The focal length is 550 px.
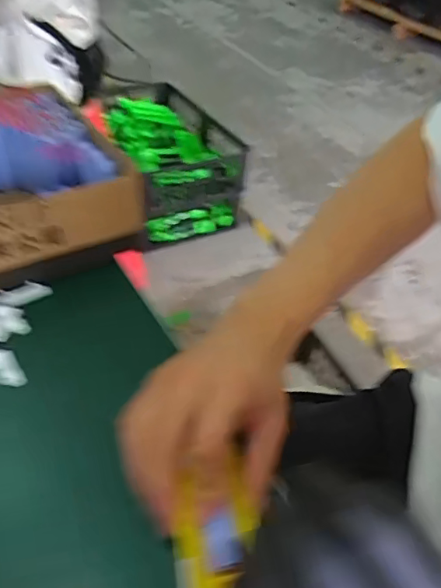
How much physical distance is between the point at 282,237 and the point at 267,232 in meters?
0.056

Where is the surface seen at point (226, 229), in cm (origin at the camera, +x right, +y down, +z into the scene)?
(2.2, -19.6, 184.9)

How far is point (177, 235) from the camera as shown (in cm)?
176.2

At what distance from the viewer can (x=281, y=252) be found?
182.9cm

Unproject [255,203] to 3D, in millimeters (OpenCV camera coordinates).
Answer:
(122, -295, 1959)

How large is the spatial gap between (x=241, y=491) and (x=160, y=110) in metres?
1.835

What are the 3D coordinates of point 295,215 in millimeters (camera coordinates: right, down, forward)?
(269, -261, 1999)

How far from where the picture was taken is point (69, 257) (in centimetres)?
47.5

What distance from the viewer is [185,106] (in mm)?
1960

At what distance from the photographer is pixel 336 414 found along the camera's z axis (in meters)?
0.481

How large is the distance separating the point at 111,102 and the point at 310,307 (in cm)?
164.8

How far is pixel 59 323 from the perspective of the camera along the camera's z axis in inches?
17.91

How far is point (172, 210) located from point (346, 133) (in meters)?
1.022

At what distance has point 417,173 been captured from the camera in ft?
1.408

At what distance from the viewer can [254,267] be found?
1726 mm

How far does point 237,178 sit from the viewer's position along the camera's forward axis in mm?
1759

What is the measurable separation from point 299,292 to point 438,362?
122.3 centimetres
